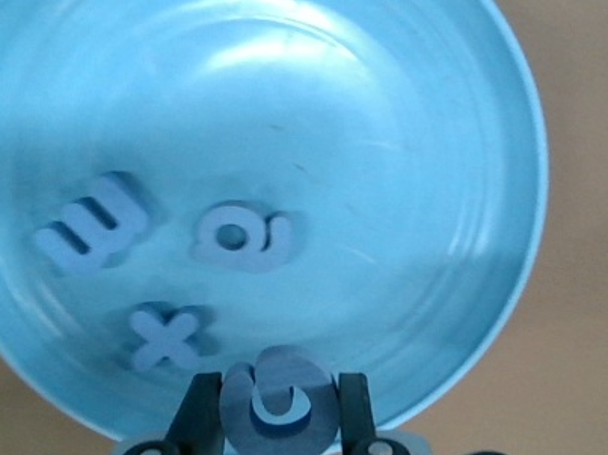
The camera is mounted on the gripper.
Guess how far the round blue letter seen at (279, 416) is from the lens.
=> ~15.8 cm.
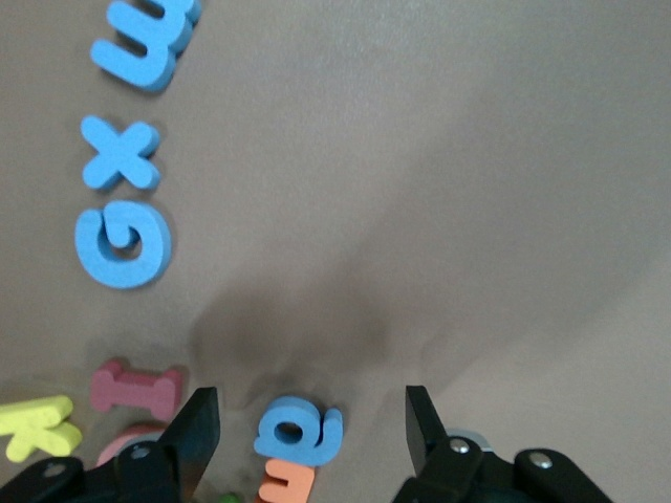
Guess how far the blue letter seen at (299, 432) is from the lens.
=> ~16.7 cm.
